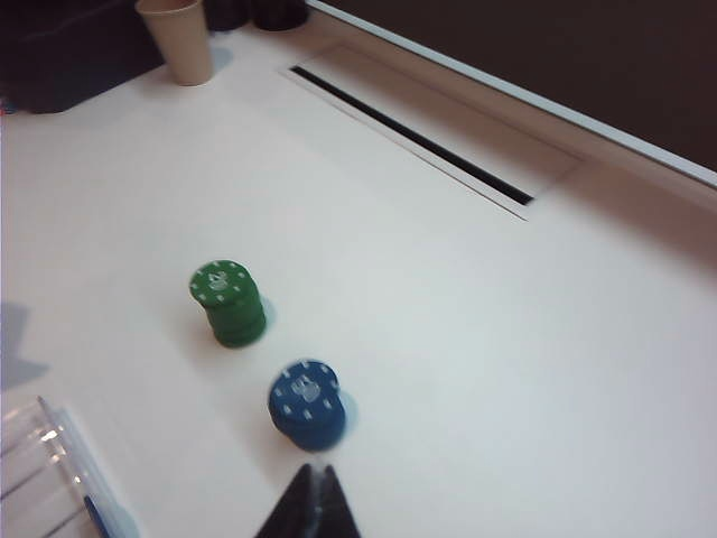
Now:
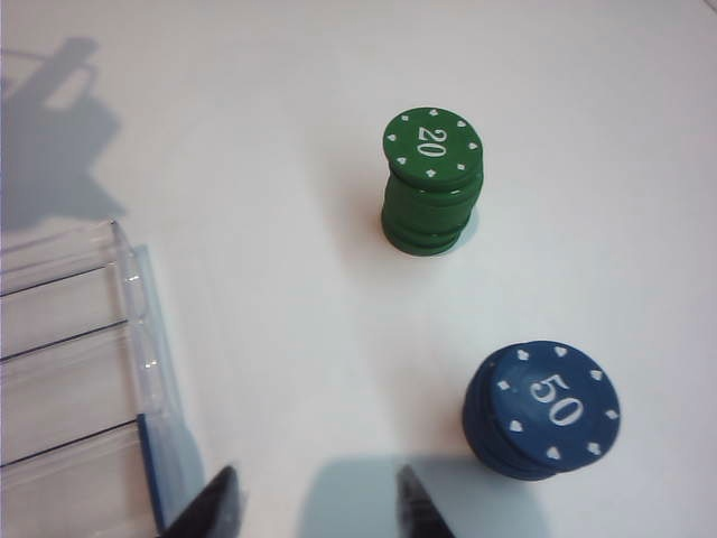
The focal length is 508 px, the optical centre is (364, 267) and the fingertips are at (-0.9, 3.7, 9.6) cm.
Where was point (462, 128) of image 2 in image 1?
[233, 266]
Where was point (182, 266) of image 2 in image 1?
[90, 410]
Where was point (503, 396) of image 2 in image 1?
[279, 399]
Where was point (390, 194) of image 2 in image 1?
[211, 318]
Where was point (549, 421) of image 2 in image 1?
[304, 402]
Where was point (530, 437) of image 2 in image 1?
[296, 413]
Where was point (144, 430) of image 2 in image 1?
[92, 506]
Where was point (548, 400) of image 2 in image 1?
[301, 391]
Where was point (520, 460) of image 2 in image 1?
[297, 427]
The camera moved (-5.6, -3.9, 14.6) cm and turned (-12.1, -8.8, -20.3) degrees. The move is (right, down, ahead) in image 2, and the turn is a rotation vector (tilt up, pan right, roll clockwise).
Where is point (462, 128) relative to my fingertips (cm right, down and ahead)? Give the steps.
In image 1: (233, 266)
Lens distortion: small
Without the rotation = (233, 266) rotated by (12.1, 8.8, 20.3) degrees = (337, 128)
Disparity in x = 337 - 462 = -125 px
Pixels from centre = 337 - 364 = -27 px
Depth = (focal length * move right - pixels from centre * move ahead) / disparity = (508 * (-5.6) - (-27) * 14.6) / (-125) = (-2844.8 - (-394.2)) / (-125) = -2450.6 / (-125) = 19.6 cm
Right of the camera = (x - centre x) * depth / focal length = (462 - 364) * 19.6 / 508 = 3.8 cm
Down from the camera = (y - centre y) * depth / focal length = (128 - 267) * 19.6 / 508 = -5.4 cm
Offset = (right, down, depth) - fingertips = (3.8, -5.4, 19.6) - (-0.9, 3.7, 9.6) = (4.7, -9.1, 10.0) cm
Between the fingers? no
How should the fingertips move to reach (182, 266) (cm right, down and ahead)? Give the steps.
In image 1: (90, 410)
Lens distortion: small
Without the rotation = (90, 410) rotated by (12.1, 8.8, 20.3) degrees = (175, 214)
Disparity in y = 214 - 266 = -52 px
Pixels from centre = 214 - 267 = -53 px
Depth = (focal length * move down - pixels from centre * move ahead) / disparity = (508 * (-3.9) - (-53) * 14.6) / (-52) = (-1981.2 - (-773.8)) / (-52) = -1207.4 / (-52) = 23.2 cm
Right of the camera = (x - centre x) * depth / focal length = (182 - 364) * 23.2 / 508 = -8.3 cm
Down from the camera = (y - centre y) * depth / focal length = (266 - 267) * 23.2 / 508 = 0.0 cm
Offset = (right, down, depth) - fingertips = (-8.3, 0.0, 23.2) - (-0.9, 3.7, 9.6) = (-7.4, -3.7, 13.6) cm
Between the fingers? no
